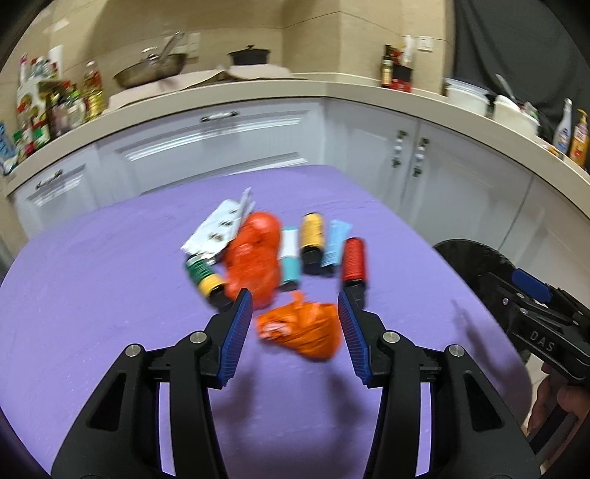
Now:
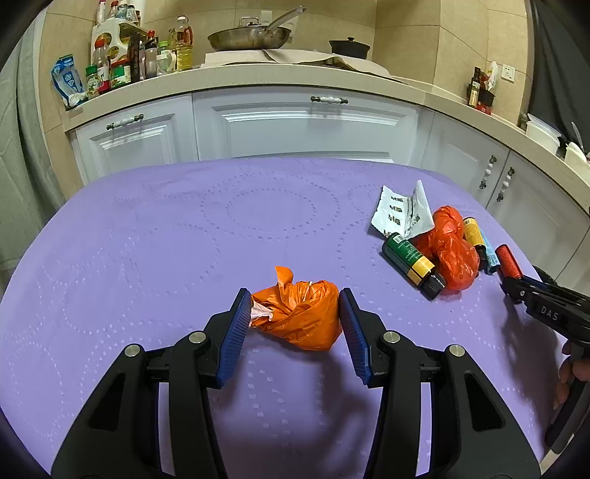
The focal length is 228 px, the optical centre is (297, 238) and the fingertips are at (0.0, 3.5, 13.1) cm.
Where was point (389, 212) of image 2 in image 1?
[213, 230]
